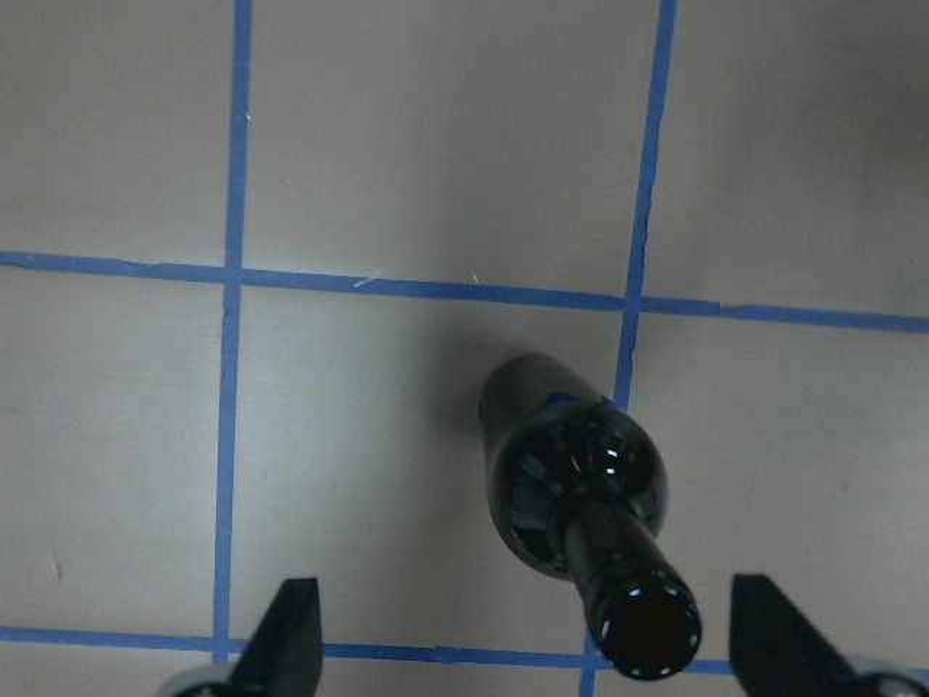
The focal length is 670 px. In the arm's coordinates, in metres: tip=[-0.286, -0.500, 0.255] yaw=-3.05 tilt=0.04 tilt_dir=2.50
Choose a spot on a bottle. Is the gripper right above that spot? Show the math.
Bottle: at (575, 479)
Spot straight below the gripper: (489, 452)
Gap right in the picture ≈ 0.030 m
Gap up in the picture ≈ -0.001 m
Picture right, in the arm's axes = (cos(yaw), sin(yaw)) = (cos(-3.05), sin(-3.05)) = (-0.996, -0.091)
Picture up, in the arm's axes = (-sin(yaw), cos(yaw)) = (0.091, -0.996)
Move = gap right × picture right + gap up × picture up = 0.030 × (-0.996, -0.091) + (-0.001) × (0.091, -0.996) = (-0.030, -0.002) m
New position = tip + move = (-0.286, -0.500) + (-0.030, -0.002) = (-0.316, -0.502) m
Length of the move = √((-0.030)² + (-0.002)²) = 0.030 m
Lined up (within 0.02 m)? 0.030 ≥ 0.02, so no
